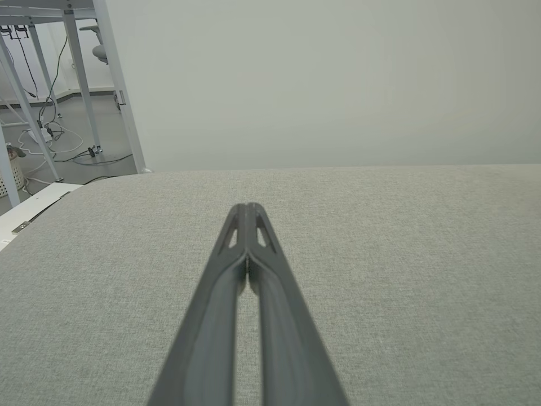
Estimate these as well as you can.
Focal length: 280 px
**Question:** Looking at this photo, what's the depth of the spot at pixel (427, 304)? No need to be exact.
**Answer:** That's 25 cm.

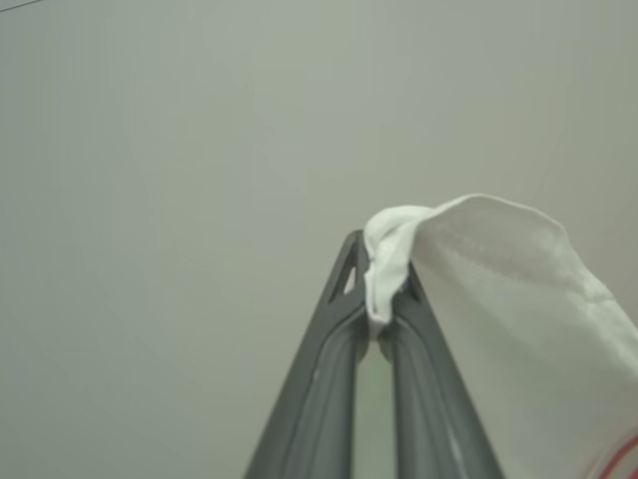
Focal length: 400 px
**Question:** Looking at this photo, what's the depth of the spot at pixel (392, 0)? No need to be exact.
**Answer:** That's 40 cm.

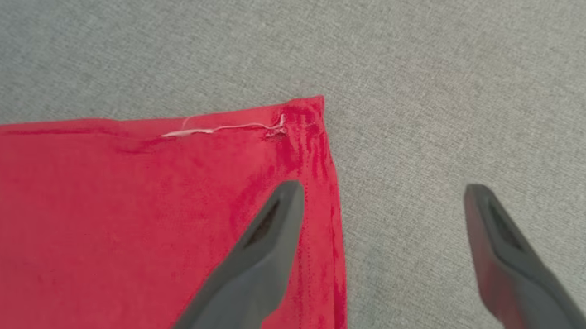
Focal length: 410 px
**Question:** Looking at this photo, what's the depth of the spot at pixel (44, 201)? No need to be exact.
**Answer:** That's 23 cm.

